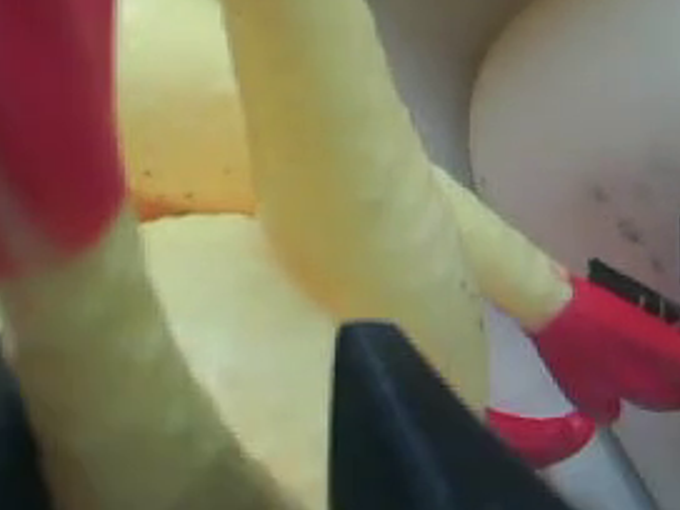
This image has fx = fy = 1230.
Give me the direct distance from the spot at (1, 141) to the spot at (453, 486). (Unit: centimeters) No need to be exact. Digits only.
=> 4
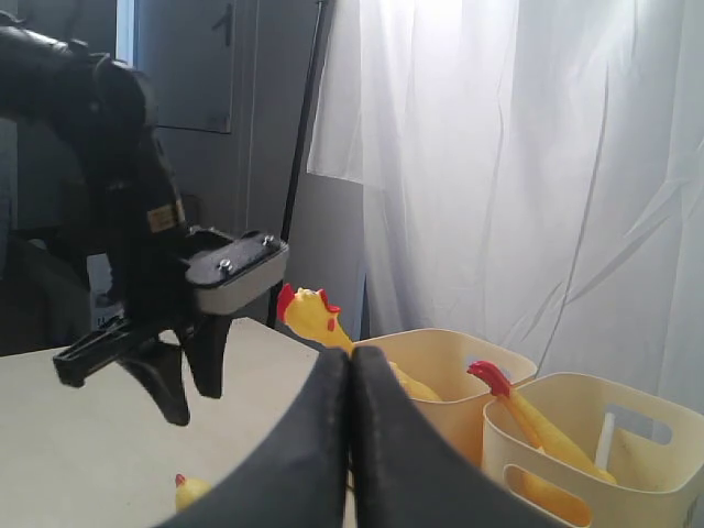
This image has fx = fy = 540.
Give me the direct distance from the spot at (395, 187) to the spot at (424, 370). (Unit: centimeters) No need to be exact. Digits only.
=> 49
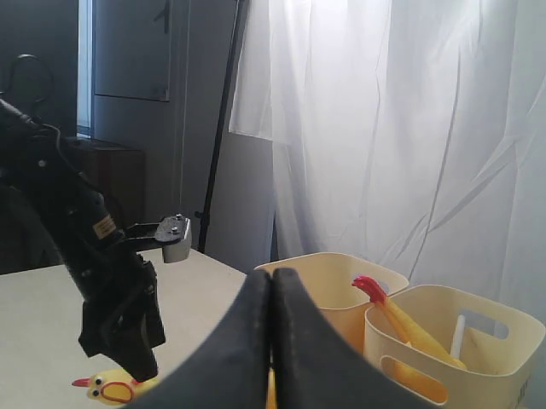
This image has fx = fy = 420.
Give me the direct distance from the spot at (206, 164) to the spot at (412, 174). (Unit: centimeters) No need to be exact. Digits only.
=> 100
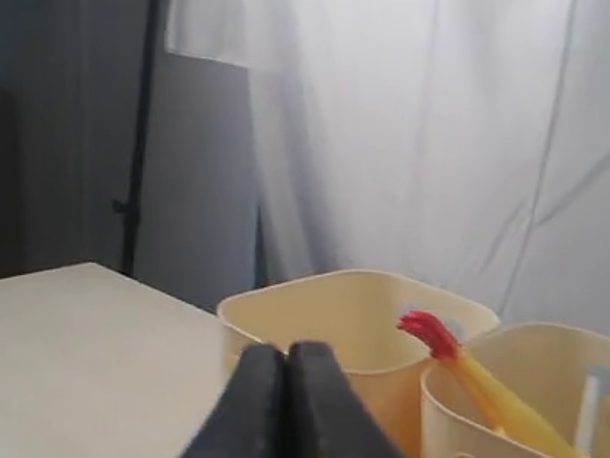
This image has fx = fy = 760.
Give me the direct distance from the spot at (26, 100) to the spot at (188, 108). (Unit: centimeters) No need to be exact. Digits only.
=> 68
